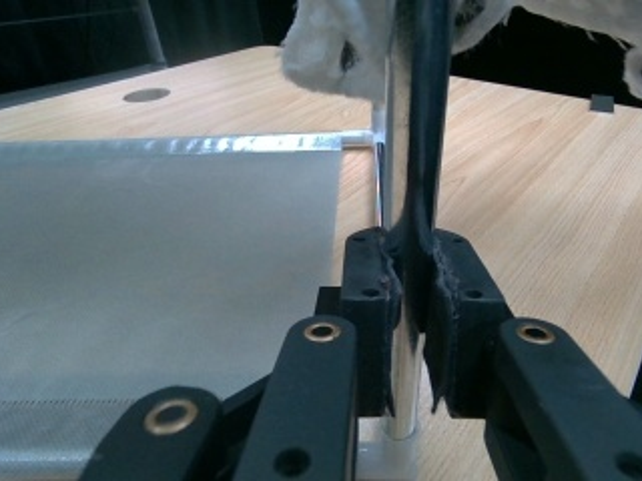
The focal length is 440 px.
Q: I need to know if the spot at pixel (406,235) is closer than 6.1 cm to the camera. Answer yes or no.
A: no
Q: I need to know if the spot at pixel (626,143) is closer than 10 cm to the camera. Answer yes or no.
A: no
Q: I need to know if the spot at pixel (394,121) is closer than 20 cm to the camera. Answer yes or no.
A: yes
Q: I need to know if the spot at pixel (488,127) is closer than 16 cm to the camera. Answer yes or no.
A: no
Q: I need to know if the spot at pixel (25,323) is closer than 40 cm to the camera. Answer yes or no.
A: yes
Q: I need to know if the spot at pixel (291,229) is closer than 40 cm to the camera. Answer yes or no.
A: yes
